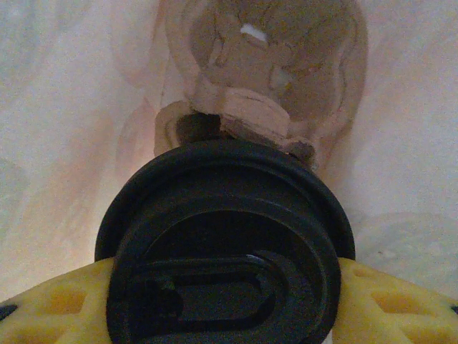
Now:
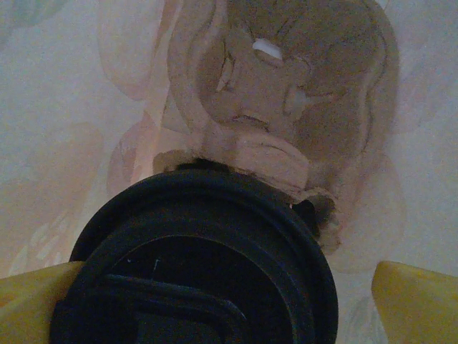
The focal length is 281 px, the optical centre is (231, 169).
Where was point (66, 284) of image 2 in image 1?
on the gripper
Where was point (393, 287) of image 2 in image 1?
on the gripper
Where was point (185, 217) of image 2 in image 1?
moved
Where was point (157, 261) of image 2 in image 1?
moved
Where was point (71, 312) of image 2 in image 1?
on the gripper
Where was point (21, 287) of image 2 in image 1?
on the gripper
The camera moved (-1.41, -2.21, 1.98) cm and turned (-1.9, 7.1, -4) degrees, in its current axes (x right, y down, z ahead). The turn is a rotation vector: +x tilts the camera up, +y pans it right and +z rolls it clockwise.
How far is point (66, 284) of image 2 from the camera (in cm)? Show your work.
Same point in image 1: it moves with the camera, so can't triangulate
Estimated depth ≈ 8.0 cm
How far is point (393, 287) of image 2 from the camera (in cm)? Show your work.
Same point in image 1: it moves with the camera, so can't triangulate
Estimated depth ≈ 8.2 cm
